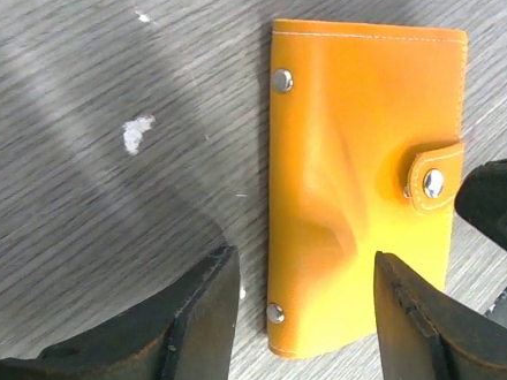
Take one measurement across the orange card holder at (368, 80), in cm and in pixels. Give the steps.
Physical size ≈ 10.5 cm
Edge pixels: (362, 337), (369, 25)
Size in the image = √((369 − 362)² + (337 − 25)²) = 312 px
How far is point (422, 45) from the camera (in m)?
0.15
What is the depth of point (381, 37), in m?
0.14
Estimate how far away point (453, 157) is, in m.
0.17
